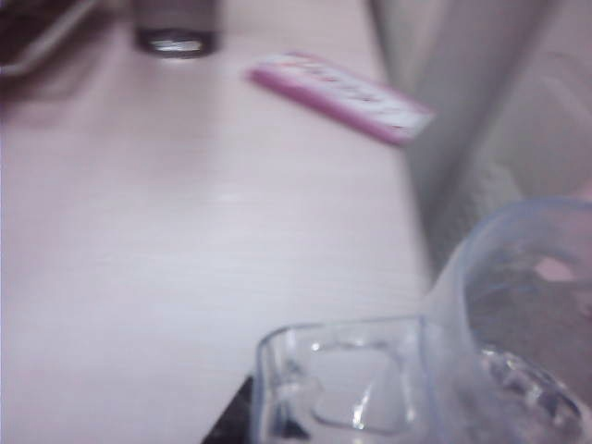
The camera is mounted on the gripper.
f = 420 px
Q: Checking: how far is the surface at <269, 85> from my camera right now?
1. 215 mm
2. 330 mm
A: 2
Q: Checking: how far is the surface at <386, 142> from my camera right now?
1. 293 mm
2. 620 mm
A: 1
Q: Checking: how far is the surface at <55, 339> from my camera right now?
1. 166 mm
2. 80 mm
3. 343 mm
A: 1
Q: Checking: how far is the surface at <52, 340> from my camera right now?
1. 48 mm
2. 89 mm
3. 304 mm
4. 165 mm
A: 4
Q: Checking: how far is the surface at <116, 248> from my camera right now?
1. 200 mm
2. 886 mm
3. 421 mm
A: 1
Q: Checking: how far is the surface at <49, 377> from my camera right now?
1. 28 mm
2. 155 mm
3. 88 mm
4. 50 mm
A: 2
